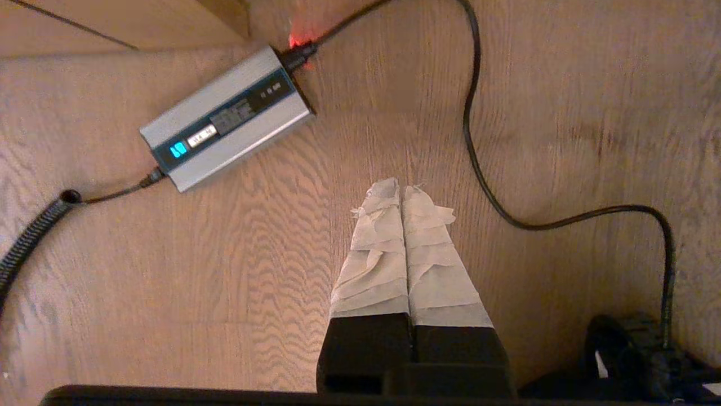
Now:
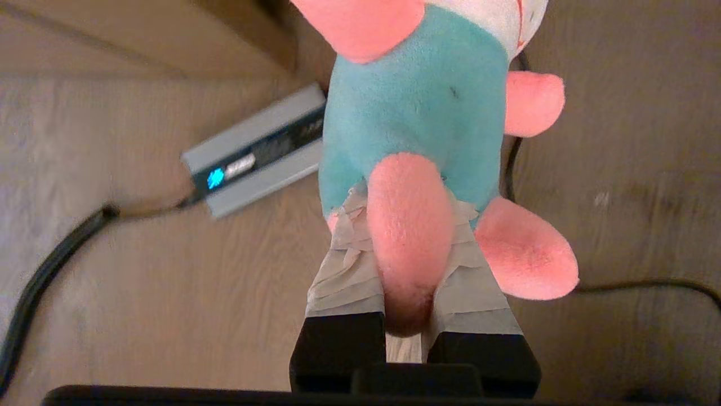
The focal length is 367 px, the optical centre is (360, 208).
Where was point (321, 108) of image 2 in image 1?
[276, 72]
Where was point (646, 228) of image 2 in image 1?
[597, 164]
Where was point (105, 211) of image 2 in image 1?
[64, 198]
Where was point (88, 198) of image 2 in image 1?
[44, 187]
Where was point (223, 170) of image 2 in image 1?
[184, 143]
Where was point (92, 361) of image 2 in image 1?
[68, 355]
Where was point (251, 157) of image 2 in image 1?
[211, 127]
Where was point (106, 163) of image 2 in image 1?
[60, 148]
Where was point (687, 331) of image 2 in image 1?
[639, 257]
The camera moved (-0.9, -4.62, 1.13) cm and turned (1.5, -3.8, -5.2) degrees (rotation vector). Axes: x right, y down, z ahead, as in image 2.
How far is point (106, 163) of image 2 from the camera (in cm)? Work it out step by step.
In image 1: (60, 148)
Lens distortion: small
With the camera's turn undone = (60, 148) rotated by (-1.5, 3.8, 5.2) degrees = (106, 136)
Disparity in y = 136 - 163 = -27 px
Pixels from centre = 136 - 208 = -72 px
Depth = (focal length * move down - pixels from centre * move ahead) / disparity = (367 * (-4.62) - (-72) * 1.13) / (-27) = (-1695.54 - (-81.36)) / (-27) = -1614.18 / (-27) = 59.8 cm
